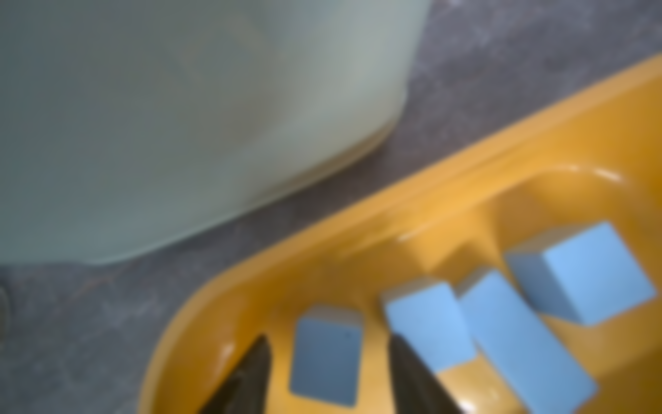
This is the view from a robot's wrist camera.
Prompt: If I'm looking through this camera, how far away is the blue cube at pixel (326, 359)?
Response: 9.9 cm

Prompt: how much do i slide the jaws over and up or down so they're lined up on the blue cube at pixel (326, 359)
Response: Left by 0.1 cm / down by 1.1 cm

